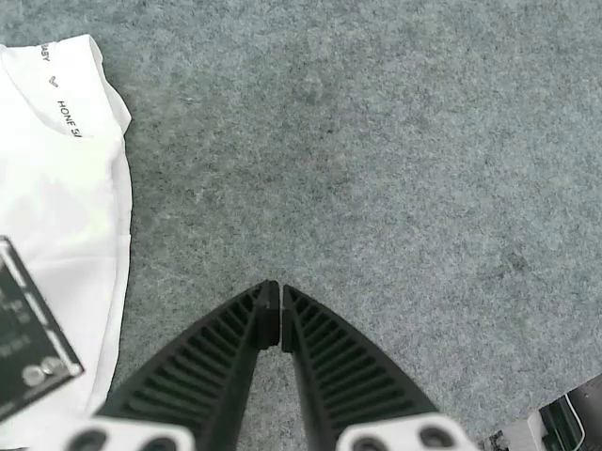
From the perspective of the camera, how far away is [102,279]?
9.48 inches

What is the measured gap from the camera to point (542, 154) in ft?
1.114

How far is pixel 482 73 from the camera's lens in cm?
33.4

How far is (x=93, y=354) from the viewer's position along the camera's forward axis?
0.232 metres

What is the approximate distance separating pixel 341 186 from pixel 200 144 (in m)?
0.096

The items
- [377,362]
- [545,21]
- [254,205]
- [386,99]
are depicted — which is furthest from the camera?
[545,21]

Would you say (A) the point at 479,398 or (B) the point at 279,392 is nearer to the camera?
(B) the point at 279,392

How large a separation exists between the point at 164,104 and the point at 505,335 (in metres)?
0.282

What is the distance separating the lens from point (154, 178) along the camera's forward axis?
256mm

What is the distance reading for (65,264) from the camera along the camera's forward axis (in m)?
0.234

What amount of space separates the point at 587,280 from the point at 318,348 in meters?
0.316

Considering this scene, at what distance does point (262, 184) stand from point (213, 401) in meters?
0.198

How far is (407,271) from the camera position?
0.965 ft

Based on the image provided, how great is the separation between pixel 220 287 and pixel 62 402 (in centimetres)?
9.9

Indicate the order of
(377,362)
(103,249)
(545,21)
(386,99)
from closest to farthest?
(377,362) → (103,249) → (386,99) → (545,21)

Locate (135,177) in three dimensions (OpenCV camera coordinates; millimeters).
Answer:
(-104, -29, 253)

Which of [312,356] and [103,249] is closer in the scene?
[312,356]

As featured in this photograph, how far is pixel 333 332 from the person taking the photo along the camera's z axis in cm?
11.0

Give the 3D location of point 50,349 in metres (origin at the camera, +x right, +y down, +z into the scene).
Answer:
(-0.066, 0.031, 0.109)

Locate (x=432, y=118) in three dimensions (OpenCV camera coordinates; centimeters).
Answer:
(9.1, -8.0, 31.6)

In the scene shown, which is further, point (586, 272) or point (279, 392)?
point (586, 272)

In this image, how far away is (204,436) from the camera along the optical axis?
0.251 ft

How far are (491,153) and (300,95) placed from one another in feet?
0.505
